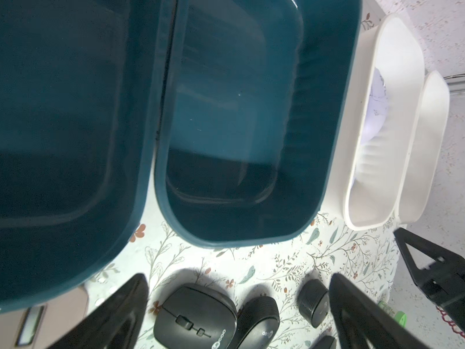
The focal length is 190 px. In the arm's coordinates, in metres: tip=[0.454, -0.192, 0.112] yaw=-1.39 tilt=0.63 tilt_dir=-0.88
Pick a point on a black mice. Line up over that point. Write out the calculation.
Black mice: at (195, 322)
Where the gripper would land: (205, 241)
Gap right in the image: about 0.003 m
Gap up in the image: about -0.098 m
Image right, in the arm's axes = (cos(yaw), sin(yaw)) = (cos(-1.39), sin(-1.39)) = (0.180, -0.984)
Image up, in the arm's axes = (-sin(yaw), cos(yaw)) = (0.984, 0.180)
Move = gap right * image right + gap up * image up = 0.003 * (0.180, -0.984) + (-0.098) * (0.984, 0.180) = (-0.096, -0.021) m
Target = tip + move = (0.454, -0.192) + (-0.096, -0.021) = (0.358, -0.213) m
Distance to move = sqrt((-0.096)^2 + (-0.021)^2) = 0.098 m
Lined up before the move (within 0.02 m)? 0.098 >= 0.02, so no
